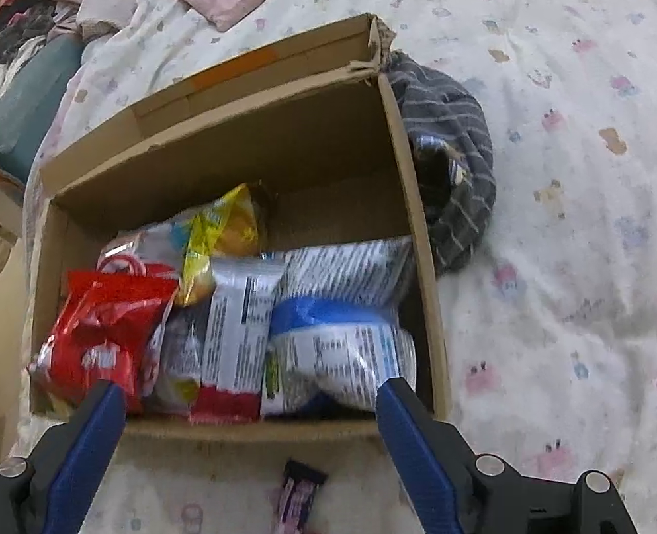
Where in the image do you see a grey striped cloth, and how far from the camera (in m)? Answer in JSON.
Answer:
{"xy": [459, 156], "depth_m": 0.263}

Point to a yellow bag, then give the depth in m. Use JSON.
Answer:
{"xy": [221, 235], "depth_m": 0.255}

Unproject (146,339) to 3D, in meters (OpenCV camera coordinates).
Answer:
(-0.113, 0.046, 0.235)

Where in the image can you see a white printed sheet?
[598, 169]

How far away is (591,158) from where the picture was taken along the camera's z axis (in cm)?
25.7

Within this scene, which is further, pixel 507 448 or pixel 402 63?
pixel 402 63

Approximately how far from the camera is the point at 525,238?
26.4cm

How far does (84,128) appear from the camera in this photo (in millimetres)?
497

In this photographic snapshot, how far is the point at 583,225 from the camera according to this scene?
24.5cm

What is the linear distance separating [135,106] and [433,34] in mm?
355

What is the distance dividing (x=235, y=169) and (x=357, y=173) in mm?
91

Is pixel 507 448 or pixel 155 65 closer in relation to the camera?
pixel 507 448

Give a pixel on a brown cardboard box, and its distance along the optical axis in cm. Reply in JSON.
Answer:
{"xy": [241, 149], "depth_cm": 26.2}

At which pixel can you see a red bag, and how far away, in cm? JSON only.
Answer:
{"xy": [102, 328], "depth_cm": 22.2}

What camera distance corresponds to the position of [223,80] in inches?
15.20

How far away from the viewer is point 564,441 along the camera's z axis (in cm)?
18.9

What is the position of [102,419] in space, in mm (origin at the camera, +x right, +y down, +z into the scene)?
(-56, 40, 87)

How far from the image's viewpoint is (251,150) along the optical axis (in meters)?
0.266

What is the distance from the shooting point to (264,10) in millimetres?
588

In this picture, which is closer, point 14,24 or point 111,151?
point 111,151

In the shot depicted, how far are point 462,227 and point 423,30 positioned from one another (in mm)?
296

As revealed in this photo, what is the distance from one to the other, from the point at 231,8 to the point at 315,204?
57.7 centimetres
